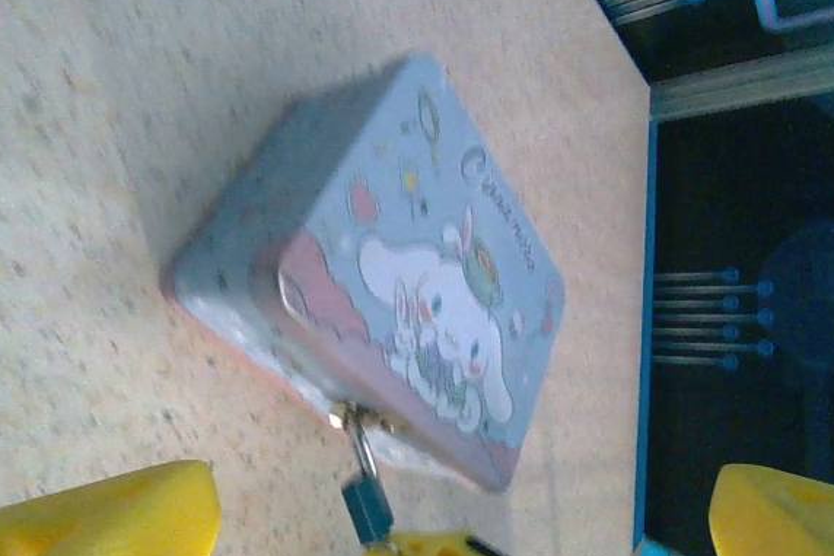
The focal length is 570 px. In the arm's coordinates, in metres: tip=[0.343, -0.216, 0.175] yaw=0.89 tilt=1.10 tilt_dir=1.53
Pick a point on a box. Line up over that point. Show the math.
Box: at (372, 263)
Where the gripper would land: (43, 412)
Offset right in the picture: about 0.073 m
Offset up in the picture: about 0.051 m
Picture right, in the arm's axes = (cos(yaw), sin(yaw)) = (cos(0.89), sin(0.89)) = (0.629, 0.777)
Picture up, in the arm's axes = (-sin(yaw), cos(yaw)) = (-0.777, 0.629)
Move = offset right * picture right + offset up * picture up = 0.073 * (0.629, 0.777) + 0.051 * (-0.777, 0.629) = (0.006, 0.089) m
Goal = tip + move = (0.343, -0.216) + (0.006, 0.089) = (0.349, -0.127) m
Length of the move = sqrt(0.006^2 + 0.089^2) = 0.089 m
Already lined up (within 0.02 m)? 0.089 >= 0.02, so no
